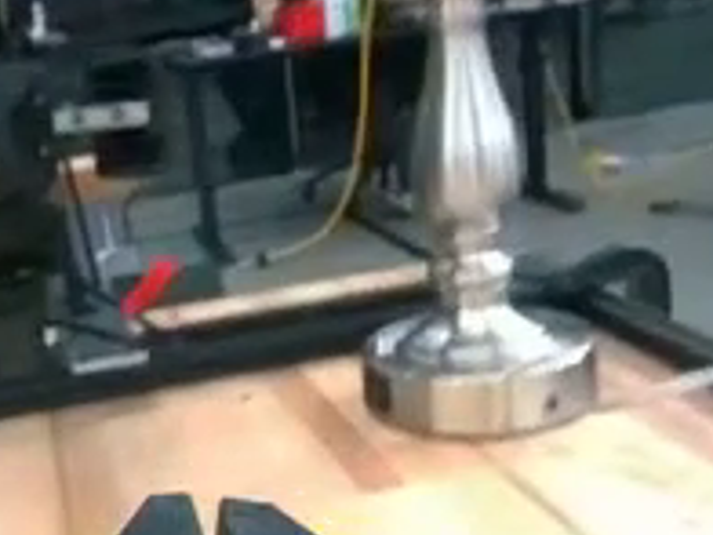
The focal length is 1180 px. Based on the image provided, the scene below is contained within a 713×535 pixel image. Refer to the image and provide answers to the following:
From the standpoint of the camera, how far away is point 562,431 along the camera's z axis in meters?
0.642

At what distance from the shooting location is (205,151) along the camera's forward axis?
485.2 cm

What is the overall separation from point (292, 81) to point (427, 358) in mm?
4648

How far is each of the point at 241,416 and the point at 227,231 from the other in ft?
13.798

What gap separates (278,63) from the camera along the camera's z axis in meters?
5.095

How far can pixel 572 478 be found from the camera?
0.583 metres

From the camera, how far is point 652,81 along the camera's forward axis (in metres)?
5.824

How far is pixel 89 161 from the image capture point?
0.618 meters

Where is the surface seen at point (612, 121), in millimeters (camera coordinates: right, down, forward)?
(1130, -655, 5844)

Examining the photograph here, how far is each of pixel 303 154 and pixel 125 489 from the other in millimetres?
4737

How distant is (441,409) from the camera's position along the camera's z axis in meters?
0.639

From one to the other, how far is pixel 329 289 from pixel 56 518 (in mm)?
366

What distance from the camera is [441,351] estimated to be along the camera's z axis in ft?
2.172

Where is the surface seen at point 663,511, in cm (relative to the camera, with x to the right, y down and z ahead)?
(13.1, 10.7, 54.8)

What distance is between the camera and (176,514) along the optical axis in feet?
0.325

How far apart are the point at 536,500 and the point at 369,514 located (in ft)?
0.248

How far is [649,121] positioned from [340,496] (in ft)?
17.858

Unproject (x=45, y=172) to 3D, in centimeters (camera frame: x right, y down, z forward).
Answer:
(-15.1, -4.6, 56.4)
